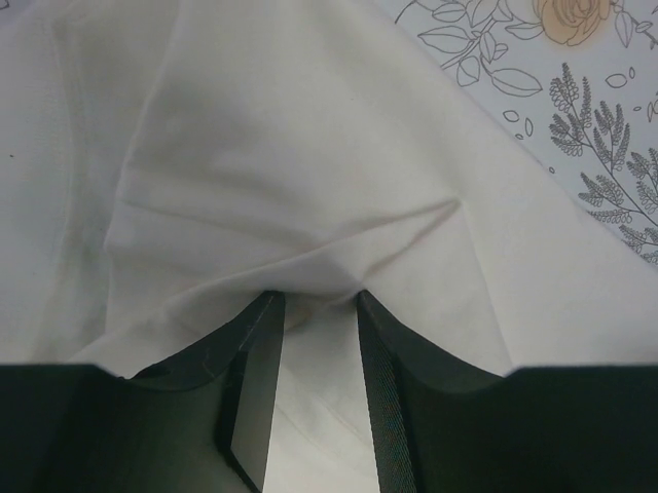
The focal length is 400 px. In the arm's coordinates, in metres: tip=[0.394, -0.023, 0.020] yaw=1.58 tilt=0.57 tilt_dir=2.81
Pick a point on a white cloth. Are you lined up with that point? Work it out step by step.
White cloth: pixel (304, 163)
Going straight down, the gripper lands at: (316, 297)
Offset right in the image ≈ -0.005 m
Offset up in the image ≈ 0.049 m
Image right, in the arm's axes = (cos(yaw), sin(yaw)) = (cos(1.58), sin(1.58)) = (-0.009, 1.000)
Image up, in the arm's axes = (-sin(yaw), cos(yaw)) = (-1.000, -0.009)
Move = offset right * image right + offset up * image up = -0.005 * (-0.009, 1.000) + 0.049 * (-1.000, -0.009) = (-0.049, -0.005) m
New position = tip + move = (0.394, -0.023) + (-0.049, -0.005) = (0.345, -0.028) m
Length of the move = sqrt((-0.049)^2 + (-0.005)^2) = 0.049 m
Lined up (within 0.02 m)? 0.049 >= 0.02, so no
